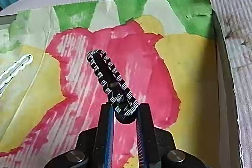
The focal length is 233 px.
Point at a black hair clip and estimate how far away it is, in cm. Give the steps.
Pixel: (110, 79)
Endpoints: (103, 90), (124, 80)
Size in pixels = sqrt((124 - 103)**2 + (90 - 80)**2) = 23 px
Actual size ~ 1.3 cm
Distance from the camera = focal length * actual size / size in pixels = 233 * 1.3 / 23 = 13.2 cm
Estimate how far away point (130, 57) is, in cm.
22.0
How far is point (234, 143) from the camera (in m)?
0.119
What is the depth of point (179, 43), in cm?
21.1
